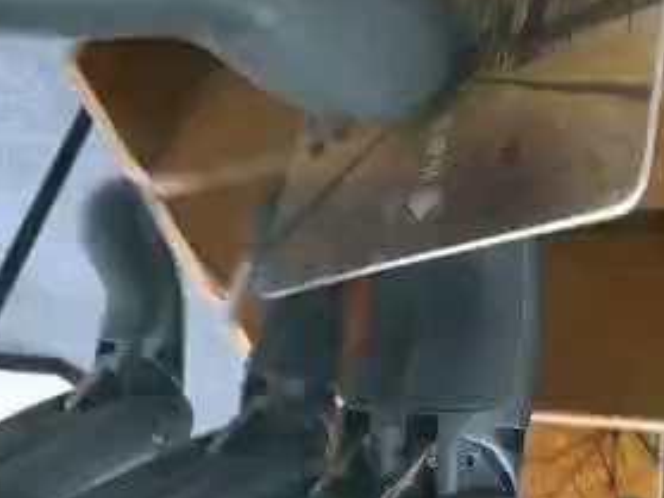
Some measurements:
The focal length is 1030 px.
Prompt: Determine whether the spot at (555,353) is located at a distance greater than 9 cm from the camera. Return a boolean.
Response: True

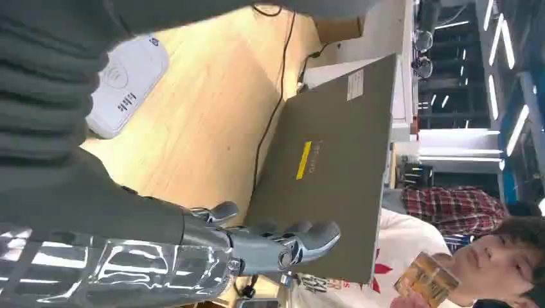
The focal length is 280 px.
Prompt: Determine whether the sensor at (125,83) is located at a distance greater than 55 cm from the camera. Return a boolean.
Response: False

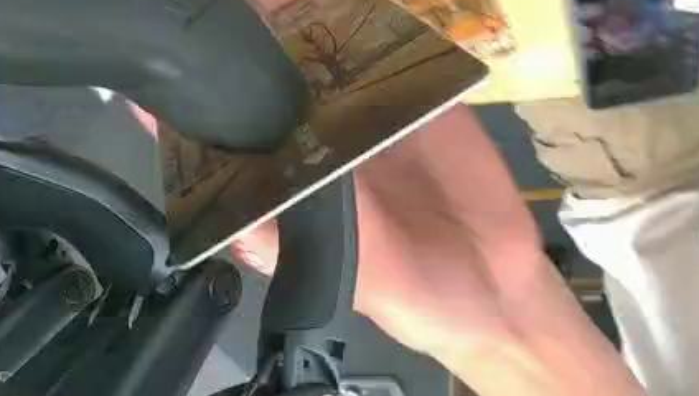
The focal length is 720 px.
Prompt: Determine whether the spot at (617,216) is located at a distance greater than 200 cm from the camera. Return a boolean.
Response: False

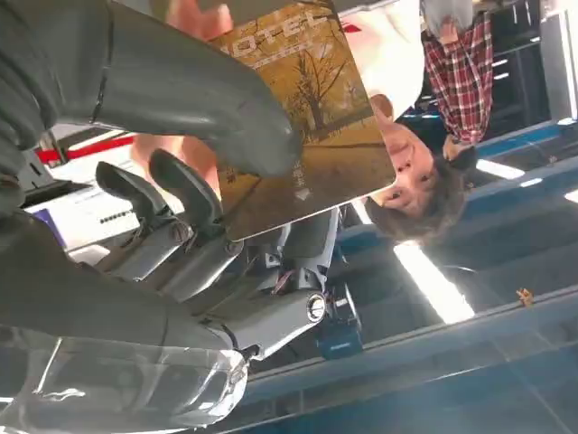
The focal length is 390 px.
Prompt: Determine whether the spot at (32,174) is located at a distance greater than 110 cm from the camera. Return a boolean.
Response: True

